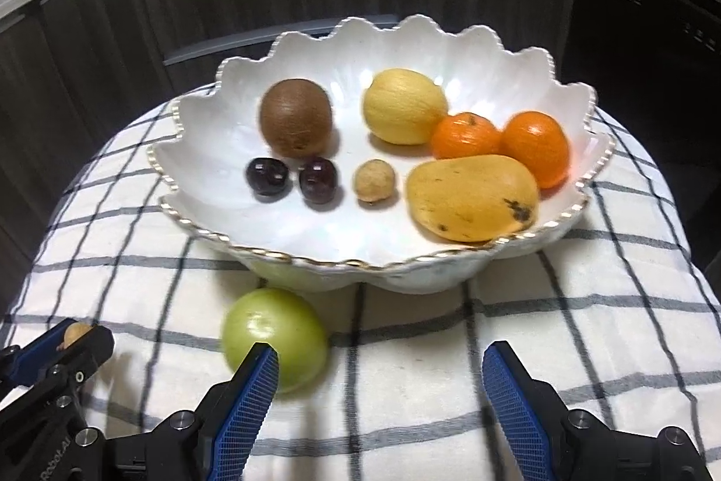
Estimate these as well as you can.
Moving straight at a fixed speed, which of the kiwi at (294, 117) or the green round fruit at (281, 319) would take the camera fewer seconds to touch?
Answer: the green round fruit
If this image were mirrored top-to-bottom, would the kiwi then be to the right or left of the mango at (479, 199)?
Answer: left
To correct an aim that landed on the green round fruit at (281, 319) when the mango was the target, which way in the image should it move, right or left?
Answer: right
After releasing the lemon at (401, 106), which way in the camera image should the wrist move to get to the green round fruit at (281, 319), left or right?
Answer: left
